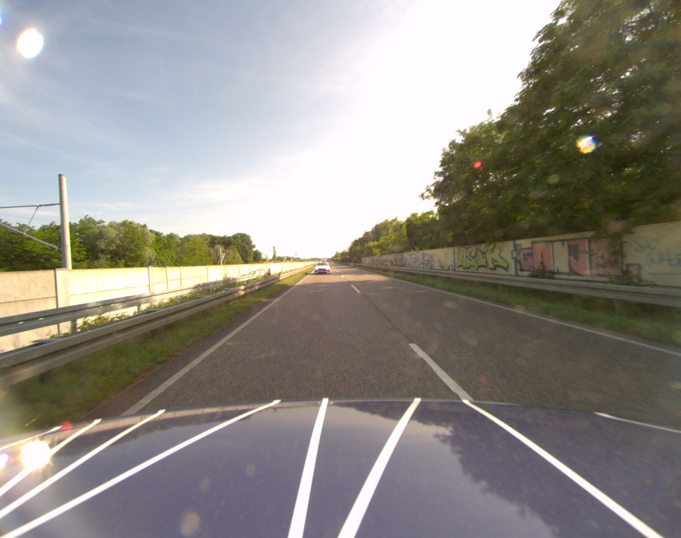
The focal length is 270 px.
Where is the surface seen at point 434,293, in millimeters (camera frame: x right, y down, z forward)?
(4541, 1167, 13565)

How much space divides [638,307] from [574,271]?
469cm

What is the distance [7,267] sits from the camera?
152 ft

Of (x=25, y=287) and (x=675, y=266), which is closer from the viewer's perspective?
(x=675, y=266)

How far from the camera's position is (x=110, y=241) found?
54.1 meters

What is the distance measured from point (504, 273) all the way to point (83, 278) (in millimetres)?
18724

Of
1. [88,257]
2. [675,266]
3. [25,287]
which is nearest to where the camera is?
[675,266]

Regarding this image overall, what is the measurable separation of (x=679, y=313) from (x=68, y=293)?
17012 millimetres

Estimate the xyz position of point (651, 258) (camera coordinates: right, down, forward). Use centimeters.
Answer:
(810, -27, 758)

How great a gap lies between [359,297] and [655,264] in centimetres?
890

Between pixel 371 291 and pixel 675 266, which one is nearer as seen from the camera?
pixel 675 266

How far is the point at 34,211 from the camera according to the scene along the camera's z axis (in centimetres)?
1169

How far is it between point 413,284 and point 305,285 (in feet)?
22.7

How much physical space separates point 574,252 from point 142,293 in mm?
19163

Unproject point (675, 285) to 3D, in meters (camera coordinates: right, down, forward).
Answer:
(8.15, 0.39, 7.13)

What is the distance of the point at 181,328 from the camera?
602cm

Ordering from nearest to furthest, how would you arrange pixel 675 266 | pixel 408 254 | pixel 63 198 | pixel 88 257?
pixel 675 266 < pixel 63 198 < pixel 408 254 < pixel 88 257

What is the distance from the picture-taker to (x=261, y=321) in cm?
769

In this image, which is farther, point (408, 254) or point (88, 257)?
point (88, 257)

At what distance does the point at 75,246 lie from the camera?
167 feet

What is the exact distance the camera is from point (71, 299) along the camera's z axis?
33.0 feet

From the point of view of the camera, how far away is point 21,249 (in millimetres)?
46105

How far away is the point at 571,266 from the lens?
9925 millimetres
